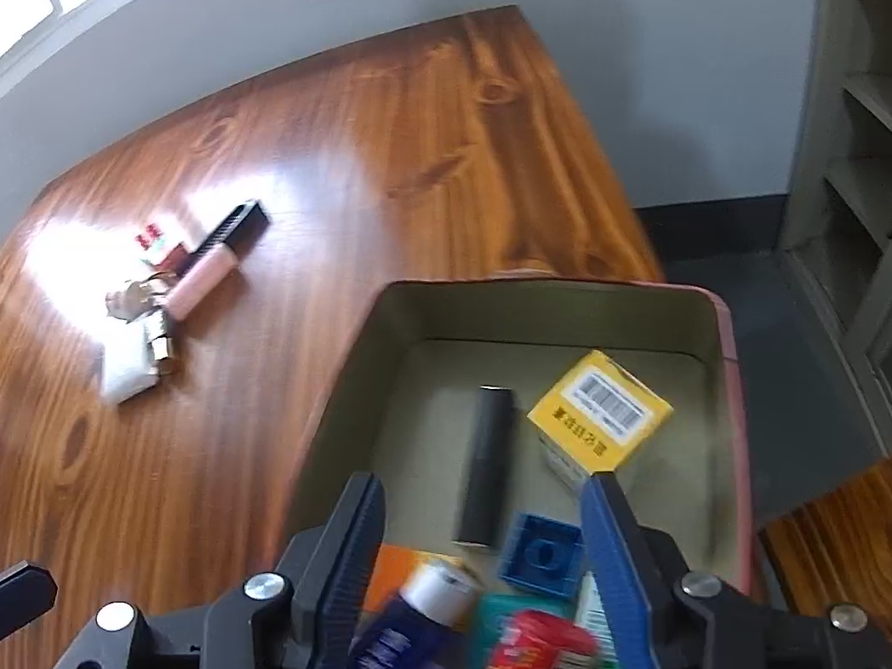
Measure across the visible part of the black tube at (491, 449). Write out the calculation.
Actual size: about 7.9 cm
Edge pixels: (476, 546), (502, 387)
Size in the image = sqrt((502 - 476)^2 + (546 - 387)^2) = 161 px
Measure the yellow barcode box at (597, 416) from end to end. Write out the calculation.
Actual size: about 4.4 cm
Edge pixels: (558, 379), (634, 452)
Size in the image = sqrt((634 - 558)^2 + (452 - 379)^2) = 105 px
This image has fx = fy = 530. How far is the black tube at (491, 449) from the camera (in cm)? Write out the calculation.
Depth = focal length * actual size / size in the image = 530 * 7.9 / 161 = 26.0 cm
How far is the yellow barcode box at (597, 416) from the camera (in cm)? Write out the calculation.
Depth = focal length * actual size / size in the image = 530 * 4.4 / 105 = 22.2 cm
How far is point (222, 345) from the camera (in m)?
0.35
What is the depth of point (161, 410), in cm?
33.1
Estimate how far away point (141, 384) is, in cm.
33.6
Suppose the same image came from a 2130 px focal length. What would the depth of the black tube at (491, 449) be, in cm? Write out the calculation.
Depth = focal length * actual size / size in the image = 2130 * 7.9 / 161 = 104.5 cm
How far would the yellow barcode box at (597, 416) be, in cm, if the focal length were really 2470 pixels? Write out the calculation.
Depth = focal length * actual size / size in the image = 2470 * 4.4 / 105 = 103.5 cm
